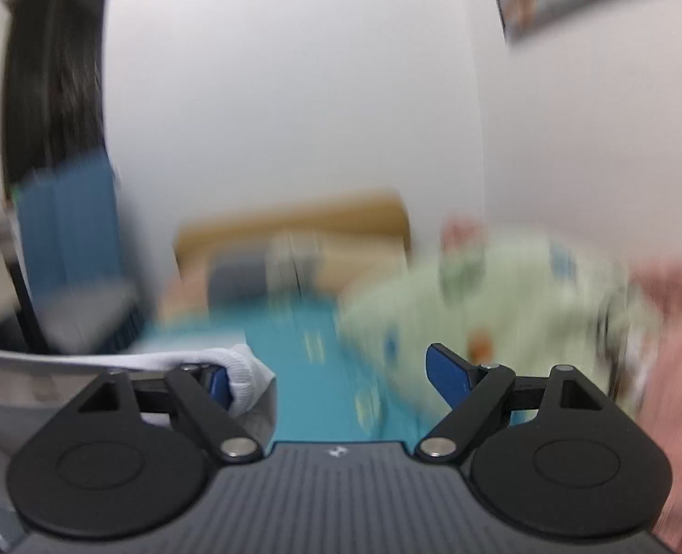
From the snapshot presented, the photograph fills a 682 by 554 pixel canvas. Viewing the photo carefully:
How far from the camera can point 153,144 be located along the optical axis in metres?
1.17

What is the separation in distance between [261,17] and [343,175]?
770 mm

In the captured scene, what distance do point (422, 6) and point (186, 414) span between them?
1580 mm

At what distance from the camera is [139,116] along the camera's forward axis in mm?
1131

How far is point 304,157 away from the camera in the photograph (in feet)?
3.98

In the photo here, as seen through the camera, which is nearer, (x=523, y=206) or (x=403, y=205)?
(x=523, y=206)

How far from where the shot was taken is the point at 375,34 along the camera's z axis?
1.10 m

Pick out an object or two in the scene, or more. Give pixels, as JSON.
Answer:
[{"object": "teal sheet", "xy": [316, 351]}, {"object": "wooden headboard", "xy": [288, 218]}, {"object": "pale green patterned blanket", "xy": [495, 305]}]

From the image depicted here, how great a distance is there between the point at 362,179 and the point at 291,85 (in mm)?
463

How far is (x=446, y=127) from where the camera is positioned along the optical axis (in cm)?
120.3

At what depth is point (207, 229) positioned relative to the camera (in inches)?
48.33

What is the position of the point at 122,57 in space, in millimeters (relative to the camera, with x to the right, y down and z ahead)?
(-976, -974, 1047)

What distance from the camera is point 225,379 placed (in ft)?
0.35

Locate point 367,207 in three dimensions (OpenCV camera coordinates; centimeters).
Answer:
(9.8, -25.6, 123.7)

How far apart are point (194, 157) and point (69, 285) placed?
0.77 metres

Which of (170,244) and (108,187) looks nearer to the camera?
(108,187)

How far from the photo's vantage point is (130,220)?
123.7 cm
